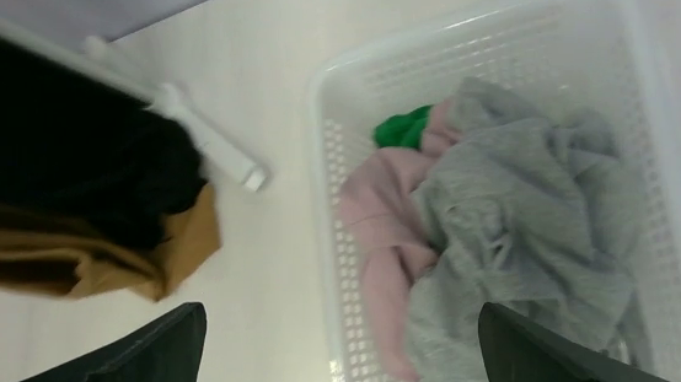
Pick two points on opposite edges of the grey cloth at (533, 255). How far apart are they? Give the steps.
Physical span ≈ 13.1 cm
Edge pixels: (443, 252), (627, 260)
Span in pixels = √((627 - 443)² + (260 - 252)²) = 184 px
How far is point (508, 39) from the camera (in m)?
0.406
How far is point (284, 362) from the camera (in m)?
0.521
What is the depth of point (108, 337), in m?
0.619
